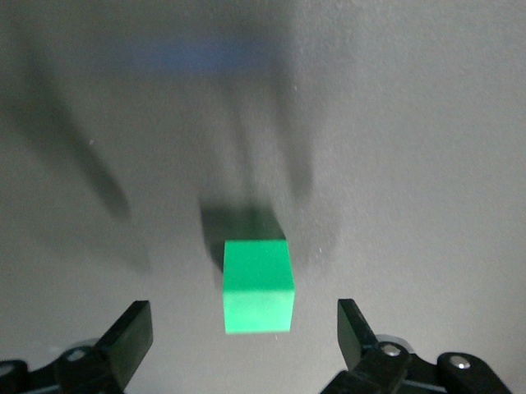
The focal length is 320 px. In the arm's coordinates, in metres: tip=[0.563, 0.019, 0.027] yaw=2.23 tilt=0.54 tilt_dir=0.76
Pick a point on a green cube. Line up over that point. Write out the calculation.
Green cube: at (258, 281)
Spot straight below the gripper: (245, 320)
Error right in the picture ≈ 0.008 m
Error up in the picture ≈ 0.023 m
Picture right, in the arm's axes = (cos(yaw), sin(yaw)) = (cos(2.23), sin(2.23)) = (-0.612, 0.790)
Picture up, in the arm's axes = (-sin(yaw), cos(yaw)) = (-0.790, -0.612)
Move = error right × picture right + error up × picture up = 0.008 × (-0.612, 0.790) + 0.023 × (-0.790, -0.612) = (-0.023, -0.008) m
Goal = tip + move = (0.563, 0.019) + (-0.023, -0.008) = (0.540, 0.011) m
Distance to move = √((-0.023)² + (-0.008)²) = 0.024 m
Already lined up (within 0.02 m)? 0.024 ≥ 0.02, so no
